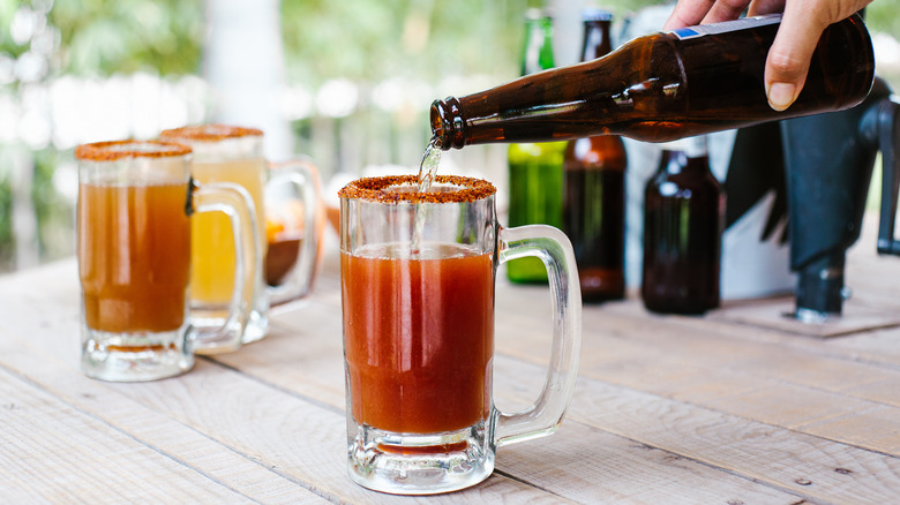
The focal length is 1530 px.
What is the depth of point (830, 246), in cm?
106.7
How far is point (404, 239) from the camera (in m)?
0.727
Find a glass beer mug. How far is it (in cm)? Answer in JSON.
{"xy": [439, 332], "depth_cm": 73.5}
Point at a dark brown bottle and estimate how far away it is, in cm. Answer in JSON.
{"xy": [662, 87], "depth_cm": 81.5}
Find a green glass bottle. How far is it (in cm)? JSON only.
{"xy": [534, 159], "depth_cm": 126.4}
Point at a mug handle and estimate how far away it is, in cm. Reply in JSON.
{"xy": [562, 331], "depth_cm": 77.1}
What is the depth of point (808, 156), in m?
1.060
